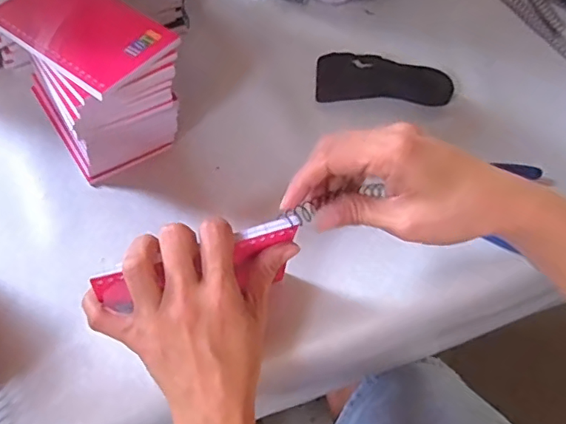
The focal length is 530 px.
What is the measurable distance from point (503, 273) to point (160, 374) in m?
0.265

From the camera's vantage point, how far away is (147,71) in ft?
1.216

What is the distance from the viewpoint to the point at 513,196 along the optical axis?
31.5 centimetres

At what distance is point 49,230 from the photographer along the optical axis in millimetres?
393

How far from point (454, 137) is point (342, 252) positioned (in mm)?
162

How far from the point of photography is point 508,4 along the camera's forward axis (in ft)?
1.963

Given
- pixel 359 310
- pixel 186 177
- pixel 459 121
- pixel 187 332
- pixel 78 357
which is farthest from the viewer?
pixel 459 121

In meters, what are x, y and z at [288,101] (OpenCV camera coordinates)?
(0.003, -0.102, 0.498)

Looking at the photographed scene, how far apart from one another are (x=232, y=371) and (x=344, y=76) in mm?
314

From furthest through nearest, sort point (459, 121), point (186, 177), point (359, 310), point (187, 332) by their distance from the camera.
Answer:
point (459, 121)
point (186, 177)
point (359, 310)
point (187, 332)

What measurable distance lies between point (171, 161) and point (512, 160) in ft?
0.949

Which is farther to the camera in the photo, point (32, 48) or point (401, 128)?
point (32, 48)

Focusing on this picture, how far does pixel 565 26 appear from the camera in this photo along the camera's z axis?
0.584 m

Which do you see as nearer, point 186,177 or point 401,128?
point 401,128

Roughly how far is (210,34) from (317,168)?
0.282 meters

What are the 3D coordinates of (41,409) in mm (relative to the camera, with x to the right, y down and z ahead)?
(-157, 130, 320)

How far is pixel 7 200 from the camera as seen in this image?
1.315 feet

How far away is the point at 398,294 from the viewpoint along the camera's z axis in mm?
400

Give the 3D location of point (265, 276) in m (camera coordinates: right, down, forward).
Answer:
(-0.012, 0.041, 0.332)

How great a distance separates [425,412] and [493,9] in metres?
0.409

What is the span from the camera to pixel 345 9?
1.896ft

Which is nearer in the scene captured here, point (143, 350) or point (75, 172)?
point (143, 350)

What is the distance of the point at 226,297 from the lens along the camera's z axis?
29.9cm
